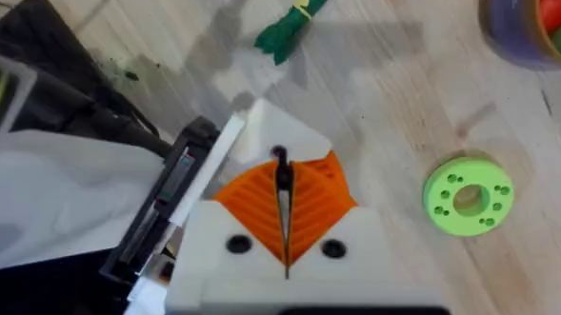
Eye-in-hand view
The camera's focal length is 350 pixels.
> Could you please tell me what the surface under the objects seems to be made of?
It seems to be made of wood.
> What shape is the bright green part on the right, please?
Round, with a central hole
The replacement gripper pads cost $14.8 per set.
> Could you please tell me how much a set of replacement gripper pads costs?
$14.8 per set
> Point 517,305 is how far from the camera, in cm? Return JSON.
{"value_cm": 43.3}
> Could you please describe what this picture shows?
A white and orange gripper is seen from above a light wooden surface, with a bright green ring-shaped part, a dark green bundle and part of a container nearby.
